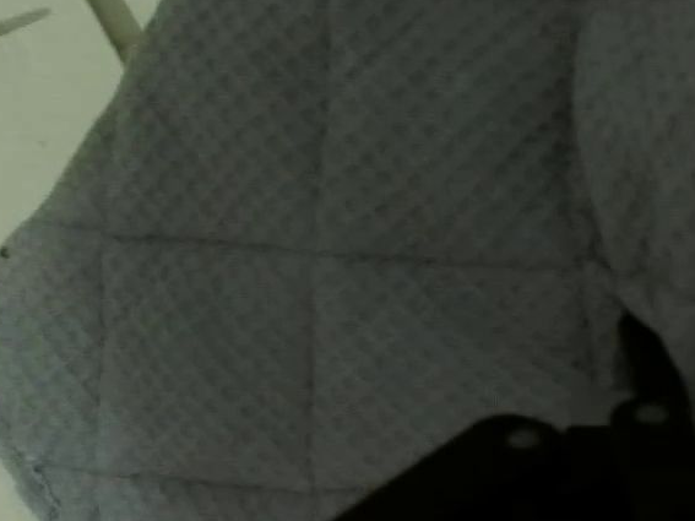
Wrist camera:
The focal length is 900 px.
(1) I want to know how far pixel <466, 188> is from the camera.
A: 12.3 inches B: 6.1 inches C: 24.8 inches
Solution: B: 6.1 inches
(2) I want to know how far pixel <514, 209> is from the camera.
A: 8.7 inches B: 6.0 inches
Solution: B: 6.0 inches
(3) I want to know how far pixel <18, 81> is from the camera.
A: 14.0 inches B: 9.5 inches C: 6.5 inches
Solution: A: 14.0 inches
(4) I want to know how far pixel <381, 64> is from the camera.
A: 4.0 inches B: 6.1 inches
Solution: B: 6.1 inches
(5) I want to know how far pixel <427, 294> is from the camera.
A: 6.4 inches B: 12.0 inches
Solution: A: 6.4 inches
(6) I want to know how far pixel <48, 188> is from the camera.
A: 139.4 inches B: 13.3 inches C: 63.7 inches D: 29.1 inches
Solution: B: 13.3 inches
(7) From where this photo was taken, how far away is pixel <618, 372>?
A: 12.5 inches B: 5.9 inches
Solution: B: 5.9 inches
